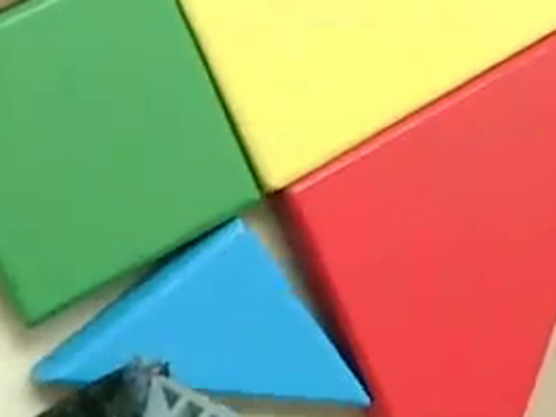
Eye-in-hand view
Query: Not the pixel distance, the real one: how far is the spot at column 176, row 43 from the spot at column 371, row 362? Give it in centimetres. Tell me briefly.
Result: Looks like 5.2 centimetres.
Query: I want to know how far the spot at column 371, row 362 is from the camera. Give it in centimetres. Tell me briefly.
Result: Estimated at 13.1 centimetres.
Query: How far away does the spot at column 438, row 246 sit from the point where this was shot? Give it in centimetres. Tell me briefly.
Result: The spot at column 438, row 246 sits about 13.3 centimetres away.
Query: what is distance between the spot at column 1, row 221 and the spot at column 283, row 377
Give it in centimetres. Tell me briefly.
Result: Roughly 4.4 centimetres in a straight line.
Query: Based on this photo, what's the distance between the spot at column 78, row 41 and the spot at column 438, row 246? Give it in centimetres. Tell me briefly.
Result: My estimate is 5.7 centimetres.
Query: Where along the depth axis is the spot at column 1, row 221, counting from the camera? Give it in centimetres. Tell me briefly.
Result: About 11.0 centimetres from the camera.
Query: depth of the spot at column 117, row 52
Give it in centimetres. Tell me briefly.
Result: I'd estimate 11.4 centimetres.
